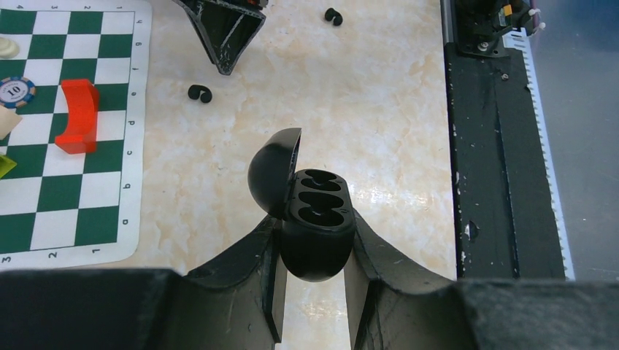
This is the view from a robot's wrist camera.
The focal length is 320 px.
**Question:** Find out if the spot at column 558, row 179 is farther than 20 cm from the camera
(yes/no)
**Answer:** yes

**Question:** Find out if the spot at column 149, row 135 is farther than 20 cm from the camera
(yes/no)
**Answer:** yes

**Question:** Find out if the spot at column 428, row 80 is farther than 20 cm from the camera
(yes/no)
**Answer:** yes

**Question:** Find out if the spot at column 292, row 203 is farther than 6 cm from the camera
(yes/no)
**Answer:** yes

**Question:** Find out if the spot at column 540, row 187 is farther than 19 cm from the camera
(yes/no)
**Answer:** yes

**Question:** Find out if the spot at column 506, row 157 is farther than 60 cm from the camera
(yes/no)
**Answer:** no

